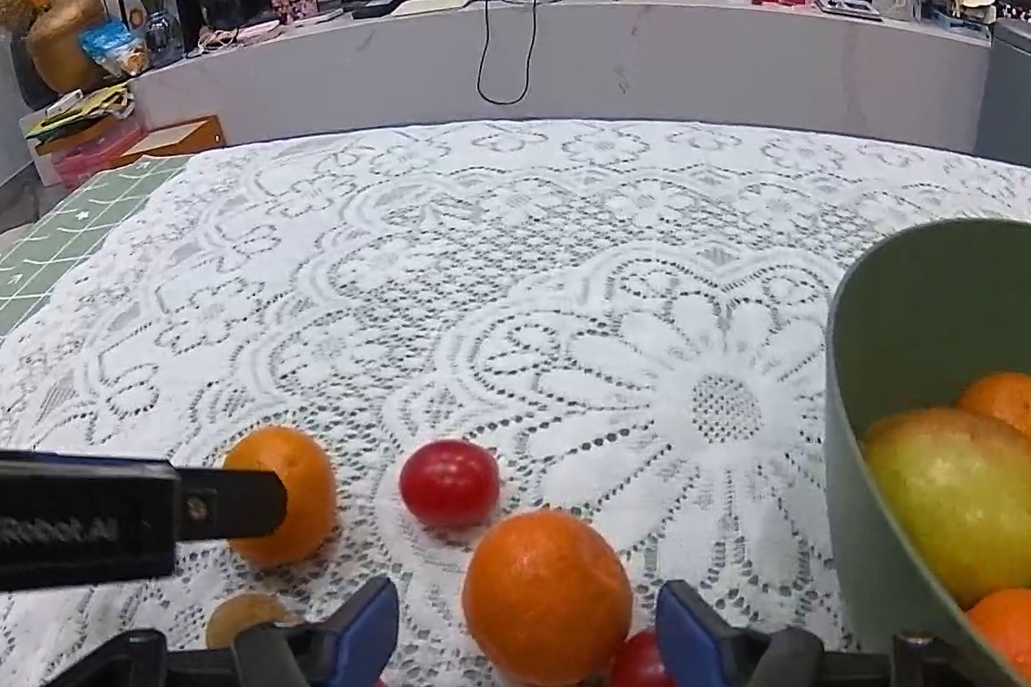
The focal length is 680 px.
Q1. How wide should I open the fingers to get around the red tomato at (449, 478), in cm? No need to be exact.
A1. 3 cm

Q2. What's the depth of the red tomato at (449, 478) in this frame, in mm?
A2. 216 mm

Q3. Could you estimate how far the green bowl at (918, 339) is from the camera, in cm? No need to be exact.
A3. 20 cm

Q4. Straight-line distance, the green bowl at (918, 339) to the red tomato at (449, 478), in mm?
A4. 163 mm

